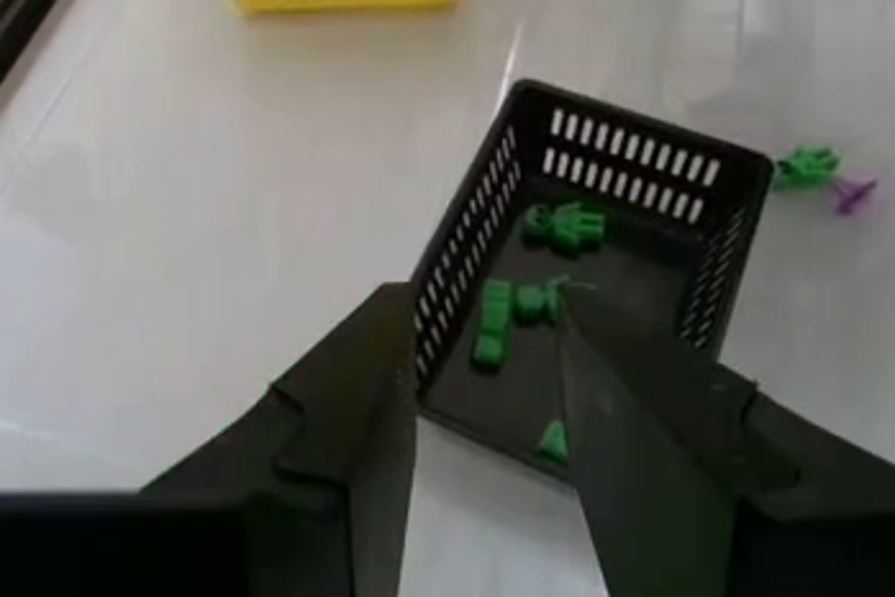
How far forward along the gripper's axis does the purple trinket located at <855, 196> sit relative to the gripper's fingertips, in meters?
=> 0.256 meters forward.
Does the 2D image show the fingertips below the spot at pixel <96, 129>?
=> Yes.
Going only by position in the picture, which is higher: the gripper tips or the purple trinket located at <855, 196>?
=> The purple trinket located at <855, 196>.
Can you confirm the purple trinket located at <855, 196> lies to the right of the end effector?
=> yes
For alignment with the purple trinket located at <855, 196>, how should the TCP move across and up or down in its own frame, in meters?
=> 0.191 meters right, 0.082 meters down.
